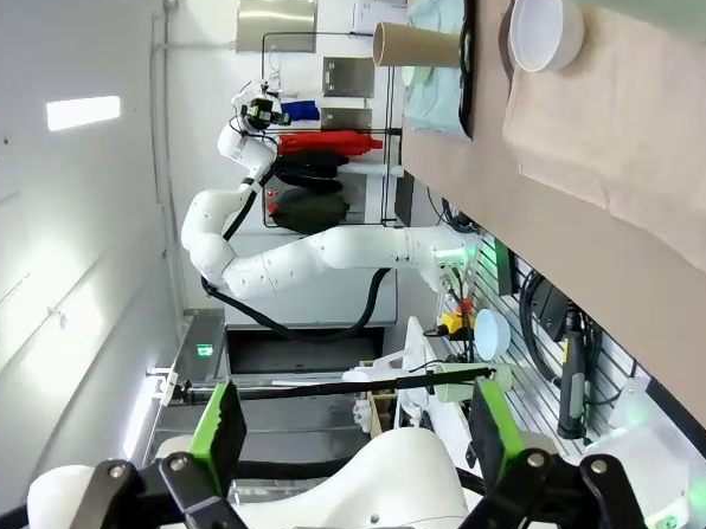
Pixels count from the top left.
the point at (604, 141) depth estimate: 14.5 in
estimated 3D distance, the point at (514, 210) to the point at (2, 189): 83.1 in
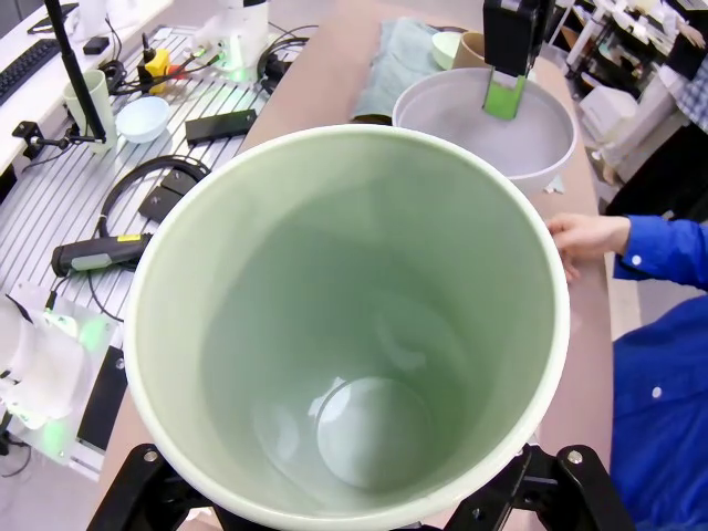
the point at (214, 495) depth estimate: 2.4 in
estimated 3D distance, the point at (50, 384) to the point at (96, 403): 3.4 in
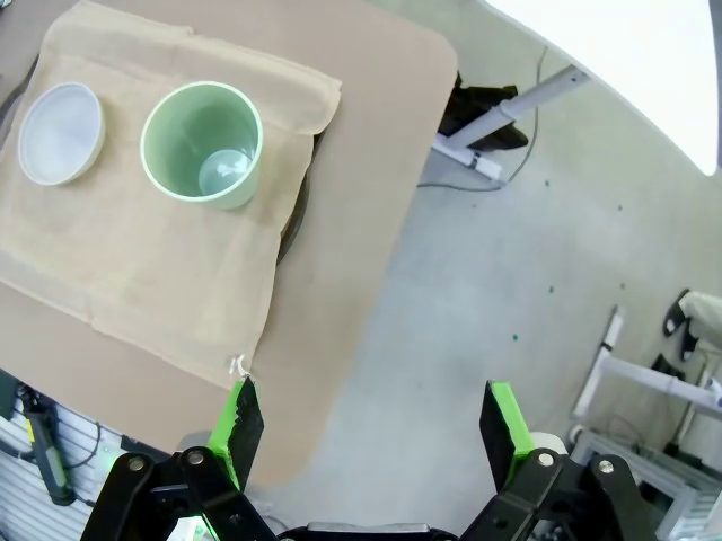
the point at (589, 317) depth estimate: 62.0 in
estimated 3D distance, the point at (584, 95) to the point at (478, 187): 29.6 in
